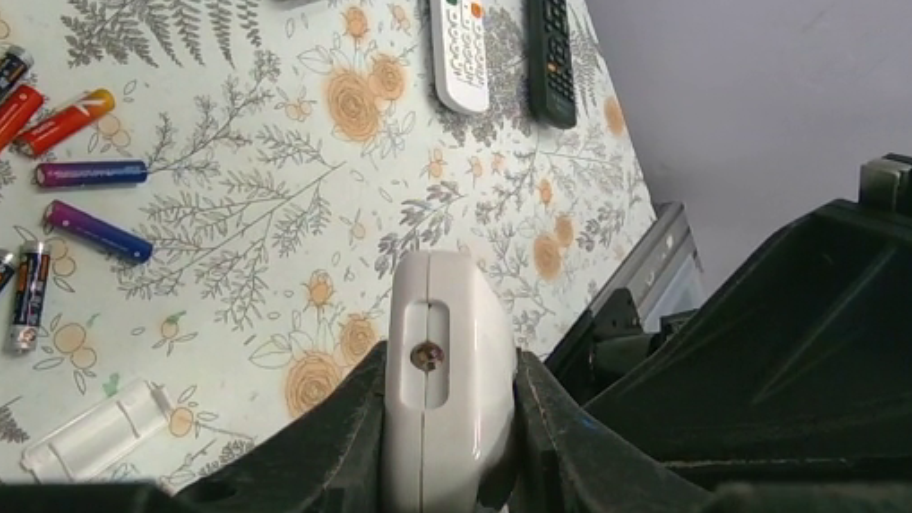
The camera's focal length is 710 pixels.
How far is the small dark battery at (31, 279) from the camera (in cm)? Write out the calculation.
Actual size ≈ 4.3 cm
Opposite edges: (21, 352), (37, 240)
Size in the image = sqrt((37 - 21)^2 + (352 - 240)^2) = 113 px
Distance = focal length * actual size / size in the image = 710 * 4.3 / 113 = 27.0 cm
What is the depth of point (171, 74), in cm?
33.3
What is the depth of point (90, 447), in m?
0.281
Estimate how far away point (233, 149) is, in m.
0.356
